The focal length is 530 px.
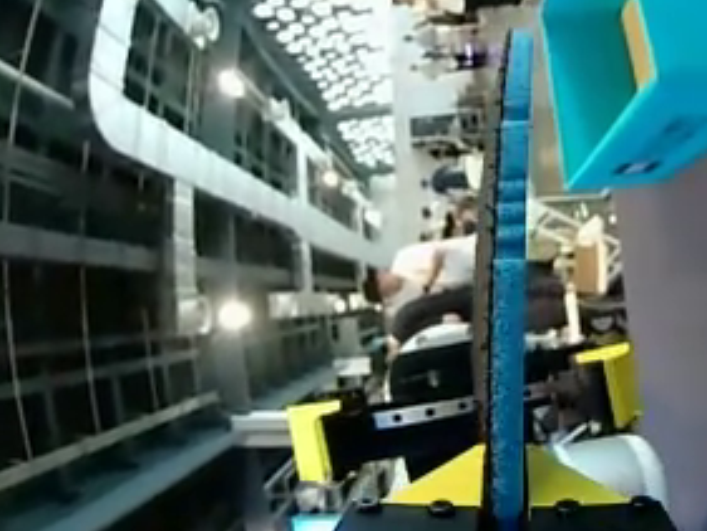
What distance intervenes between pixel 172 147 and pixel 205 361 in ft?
9.361

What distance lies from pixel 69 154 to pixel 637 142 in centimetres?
569.0

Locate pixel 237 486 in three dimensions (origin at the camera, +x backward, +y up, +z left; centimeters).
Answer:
(-716.4, -314.1, 184.5)

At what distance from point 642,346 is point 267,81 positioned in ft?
25.311

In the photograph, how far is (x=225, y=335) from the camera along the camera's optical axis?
7.120 m

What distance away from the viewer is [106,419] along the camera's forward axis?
5169 millimetres

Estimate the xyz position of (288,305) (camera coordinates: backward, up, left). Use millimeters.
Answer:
(-7902, -592, 993)

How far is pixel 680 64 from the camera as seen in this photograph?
333mm

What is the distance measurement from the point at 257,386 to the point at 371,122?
414.8cm

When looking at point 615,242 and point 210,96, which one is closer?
point 615,242

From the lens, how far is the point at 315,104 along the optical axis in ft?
25.421

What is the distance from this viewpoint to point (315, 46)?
7.304 metres

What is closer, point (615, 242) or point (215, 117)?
point (615, 242)

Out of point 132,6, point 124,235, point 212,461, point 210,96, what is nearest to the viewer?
point 132,6

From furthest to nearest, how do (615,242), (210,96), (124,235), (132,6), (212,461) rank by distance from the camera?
(210,96) → (212,461) → (124,235) → (132,6) → (615,242)

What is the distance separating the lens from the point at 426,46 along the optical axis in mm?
6692

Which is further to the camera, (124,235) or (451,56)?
(451,56)

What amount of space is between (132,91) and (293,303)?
3.844 metres

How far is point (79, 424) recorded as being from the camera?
4.720 meters

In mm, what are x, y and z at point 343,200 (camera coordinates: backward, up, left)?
(-7828, 956, 163)

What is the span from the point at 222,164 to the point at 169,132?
3.503ft

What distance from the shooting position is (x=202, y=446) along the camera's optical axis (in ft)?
20.022

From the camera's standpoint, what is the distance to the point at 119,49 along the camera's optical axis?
4.884 m
